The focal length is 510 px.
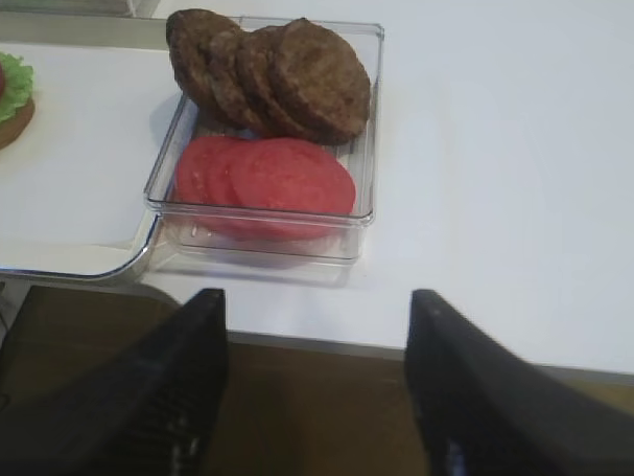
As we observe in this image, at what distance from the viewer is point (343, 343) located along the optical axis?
286 millimetres

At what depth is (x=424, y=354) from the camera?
10.5 centimetres

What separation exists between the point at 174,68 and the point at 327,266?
162 mm

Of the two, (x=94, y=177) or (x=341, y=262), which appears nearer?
(x=341, y=262)

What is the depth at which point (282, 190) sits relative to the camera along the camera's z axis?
312 millimetres

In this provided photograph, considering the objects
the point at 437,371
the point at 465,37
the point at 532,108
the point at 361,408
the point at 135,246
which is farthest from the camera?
the point at 361,408

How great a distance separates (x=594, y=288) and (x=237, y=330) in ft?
0.689

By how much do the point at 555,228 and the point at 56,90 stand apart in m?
0.389

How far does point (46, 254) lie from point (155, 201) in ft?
0.274

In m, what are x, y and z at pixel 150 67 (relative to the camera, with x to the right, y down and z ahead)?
(-0.140, -0.143, 0.428)

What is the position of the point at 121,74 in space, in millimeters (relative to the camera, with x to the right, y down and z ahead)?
(-162, -135, 423)

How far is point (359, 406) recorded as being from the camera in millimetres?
1049

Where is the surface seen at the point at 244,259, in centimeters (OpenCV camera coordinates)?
(-4.5, 1.4, 31.7)

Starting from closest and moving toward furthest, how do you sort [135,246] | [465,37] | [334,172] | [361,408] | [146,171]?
[135,246] < [334,172] < [146,171] < [465,37] < [361,408]

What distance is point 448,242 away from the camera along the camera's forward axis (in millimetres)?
323

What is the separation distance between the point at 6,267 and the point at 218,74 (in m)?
0.170

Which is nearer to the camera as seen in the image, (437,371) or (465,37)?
(437,371)

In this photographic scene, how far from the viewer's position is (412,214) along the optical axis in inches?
13.24

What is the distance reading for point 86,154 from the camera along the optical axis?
0.371 metres

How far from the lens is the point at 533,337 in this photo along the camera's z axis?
0.286 meters

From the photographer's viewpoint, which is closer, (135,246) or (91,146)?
(135,246)

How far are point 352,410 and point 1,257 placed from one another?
2.783 feet

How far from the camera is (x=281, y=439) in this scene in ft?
3.350
